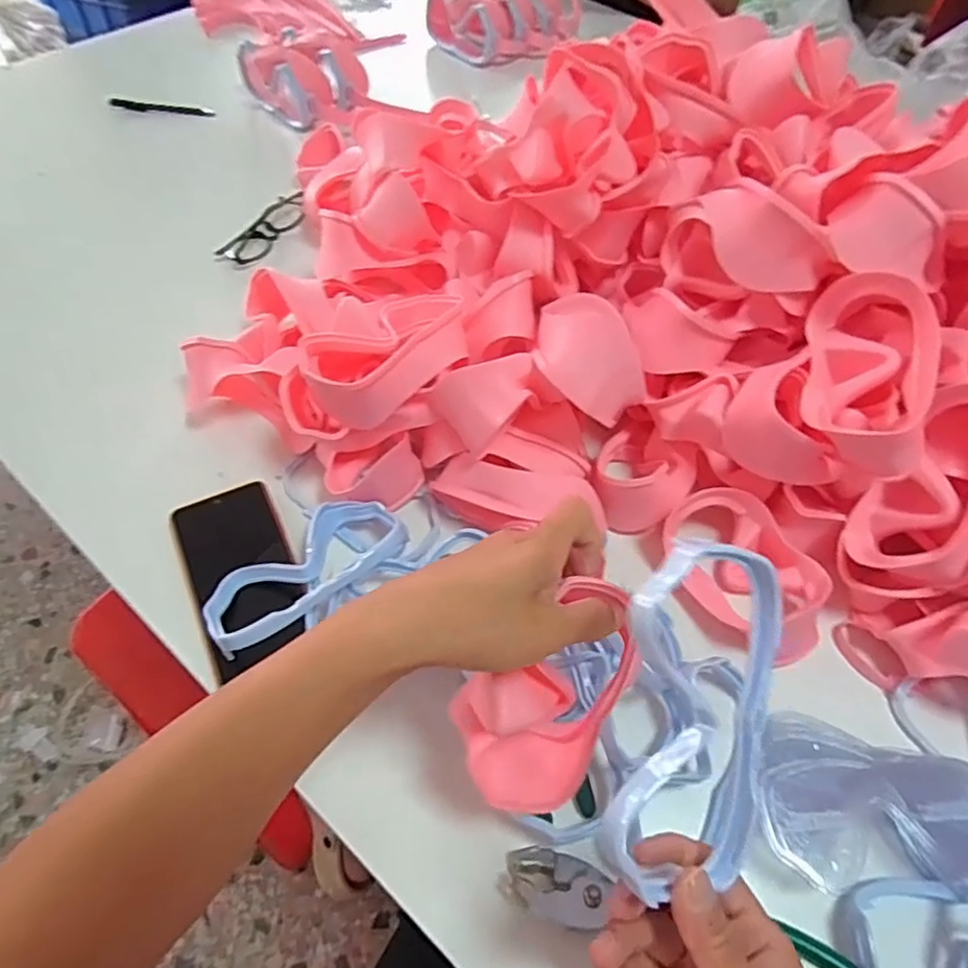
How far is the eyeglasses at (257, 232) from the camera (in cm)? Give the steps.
Opposite edges: (220, 259), (301, 192)
Physical span ≈ 12.2 cm
Span in pixels = √((301 − 220)² + (259 − 192)²) = 105 px
Focal length ≈ 650 px
Distance from the camera = focal length × physical span ÷ span in pixels = 650 × 12.2 ÷ 105 = 75.5 cm
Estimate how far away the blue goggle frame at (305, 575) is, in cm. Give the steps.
Opposite edges: (213, 643), (390, 513)
Physical span ≈ 16.0 cm
Span in pixels = √((390 − 213)² + (643 − 513)²) = 220 px
Distance from the camera = focal length × physical span ÷ span in pixels = 650 × 16.0 ÷ 220 = 47.3 cm
